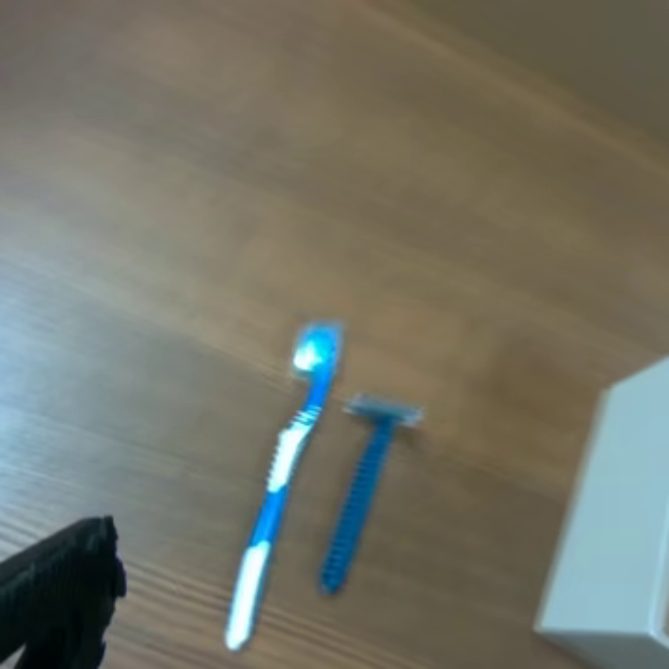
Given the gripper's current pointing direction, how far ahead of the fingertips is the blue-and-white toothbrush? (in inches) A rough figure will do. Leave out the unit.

11

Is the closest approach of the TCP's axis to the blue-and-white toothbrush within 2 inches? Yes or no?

No.

